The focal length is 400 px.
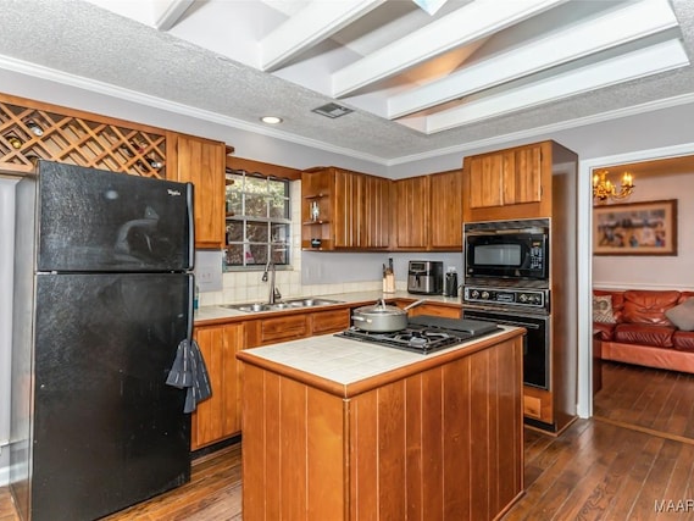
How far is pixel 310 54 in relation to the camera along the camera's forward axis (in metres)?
2.60

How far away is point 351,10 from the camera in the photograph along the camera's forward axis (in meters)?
1.84

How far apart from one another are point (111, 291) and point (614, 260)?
6.24 metres

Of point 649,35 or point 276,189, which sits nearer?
point 649,35

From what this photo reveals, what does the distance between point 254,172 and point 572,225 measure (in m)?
2.78

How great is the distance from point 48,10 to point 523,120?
132 inches

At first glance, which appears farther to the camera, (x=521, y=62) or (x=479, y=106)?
(x=479, y=106)

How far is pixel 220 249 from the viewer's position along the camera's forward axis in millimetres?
3296

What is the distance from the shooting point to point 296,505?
1.47m

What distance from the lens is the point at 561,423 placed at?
124 inches

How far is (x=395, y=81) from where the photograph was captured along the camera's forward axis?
3.07m

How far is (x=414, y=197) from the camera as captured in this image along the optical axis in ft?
14.5

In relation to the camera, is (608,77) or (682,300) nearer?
(608,77)

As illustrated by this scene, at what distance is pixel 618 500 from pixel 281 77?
125 inches

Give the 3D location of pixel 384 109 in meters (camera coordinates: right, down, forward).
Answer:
(0.31, -1.24, 3.32)

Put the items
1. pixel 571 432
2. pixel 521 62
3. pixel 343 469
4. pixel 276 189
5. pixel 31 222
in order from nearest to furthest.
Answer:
1. pixel 343 469
2. pixel 31 222
3. pixel 521 62
4. pixel 571 432
5. pixel 276 189

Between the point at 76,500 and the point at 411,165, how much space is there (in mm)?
4183

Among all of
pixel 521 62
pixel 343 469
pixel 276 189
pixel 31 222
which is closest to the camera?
pixel 343 469

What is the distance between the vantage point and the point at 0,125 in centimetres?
219

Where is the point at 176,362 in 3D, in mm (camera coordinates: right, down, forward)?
(-950, 570, 2232)

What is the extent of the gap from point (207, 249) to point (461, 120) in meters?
2.43

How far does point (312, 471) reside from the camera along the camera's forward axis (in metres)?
1.40

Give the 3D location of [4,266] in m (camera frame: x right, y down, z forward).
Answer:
(-2.02, 0.04, 2.36)
